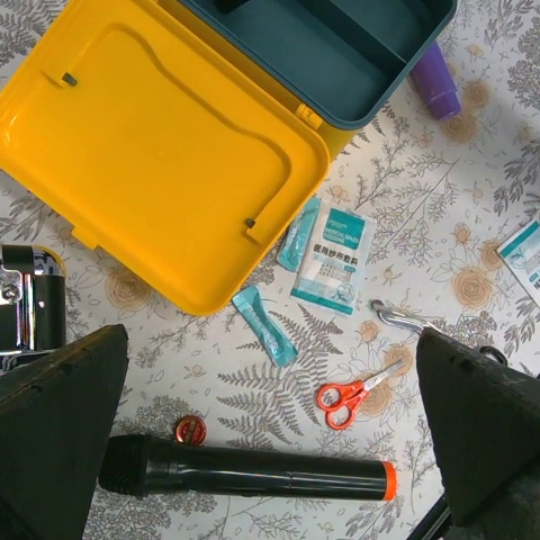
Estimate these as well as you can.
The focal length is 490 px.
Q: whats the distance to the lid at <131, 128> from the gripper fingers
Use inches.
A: about 10.6 in
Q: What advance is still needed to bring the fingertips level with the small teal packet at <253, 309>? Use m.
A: about 0.174 m
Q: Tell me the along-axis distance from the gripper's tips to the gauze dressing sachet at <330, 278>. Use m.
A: about 0.206 m
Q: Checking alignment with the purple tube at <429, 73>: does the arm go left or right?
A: right
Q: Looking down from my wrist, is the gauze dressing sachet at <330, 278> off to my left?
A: no
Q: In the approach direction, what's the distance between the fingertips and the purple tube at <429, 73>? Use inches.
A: about 14.7 in
